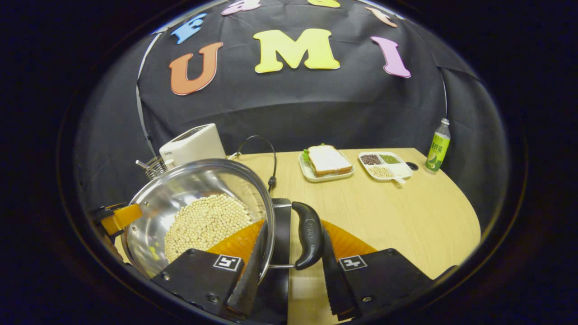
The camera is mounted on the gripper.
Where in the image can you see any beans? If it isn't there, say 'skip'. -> column 205, row 223
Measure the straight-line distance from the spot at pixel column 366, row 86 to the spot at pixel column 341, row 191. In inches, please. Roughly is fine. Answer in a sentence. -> I'd say 21 inches.
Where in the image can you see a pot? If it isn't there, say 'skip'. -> column 189, row 180
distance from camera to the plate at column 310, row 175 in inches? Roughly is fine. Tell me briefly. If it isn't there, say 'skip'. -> 16 inches or so.
